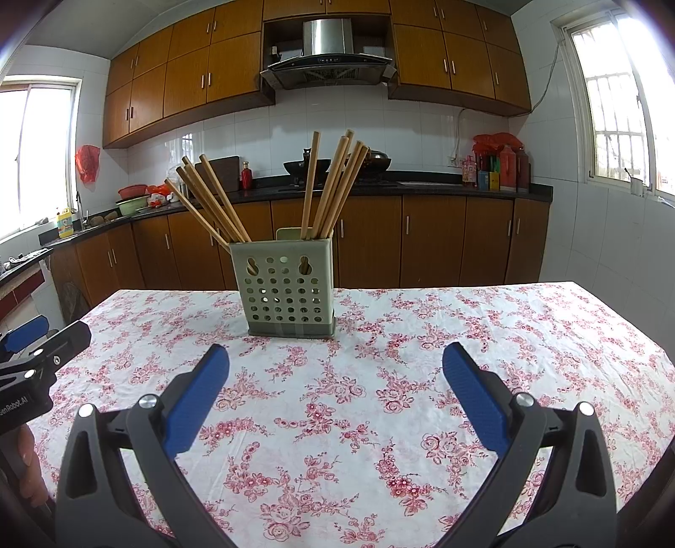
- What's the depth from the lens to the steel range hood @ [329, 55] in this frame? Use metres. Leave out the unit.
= 1.146
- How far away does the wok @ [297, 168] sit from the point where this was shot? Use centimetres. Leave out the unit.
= 151.2
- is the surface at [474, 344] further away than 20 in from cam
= no
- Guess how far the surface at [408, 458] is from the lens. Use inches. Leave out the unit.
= 6.8
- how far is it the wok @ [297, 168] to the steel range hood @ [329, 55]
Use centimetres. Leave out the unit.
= 78.5
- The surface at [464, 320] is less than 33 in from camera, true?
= yes
